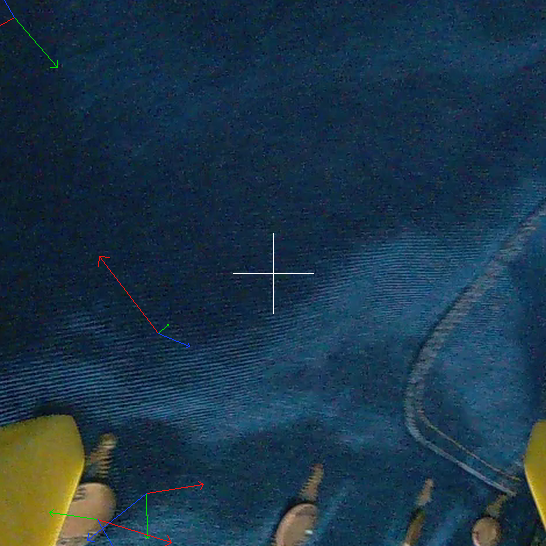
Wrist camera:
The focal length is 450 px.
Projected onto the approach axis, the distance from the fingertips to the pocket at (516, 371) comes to 0.10 metres.
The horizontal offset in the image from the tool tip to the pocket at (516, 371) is 0.10 metres right.
